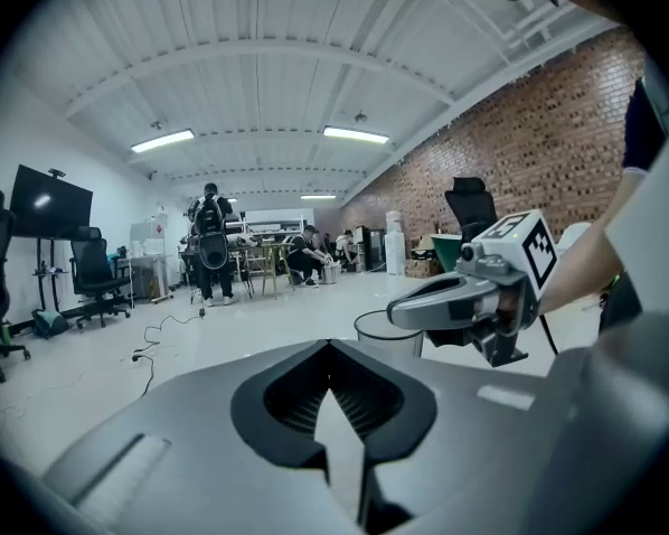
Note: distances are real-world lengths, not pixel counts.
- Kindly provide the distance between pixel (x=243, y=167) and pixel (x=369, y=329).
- Straight line: 4.69 metres.
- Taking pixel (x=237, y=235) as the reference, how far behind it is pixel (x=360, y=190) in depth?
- That's about 2.79 metres.
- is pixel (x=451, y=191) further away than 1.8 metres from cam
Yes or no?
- No
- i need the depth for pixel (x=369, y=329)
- I'd say 0.55 metres.
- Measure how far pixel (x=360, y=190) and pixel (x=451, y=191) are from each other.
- roughly 4.01 metres
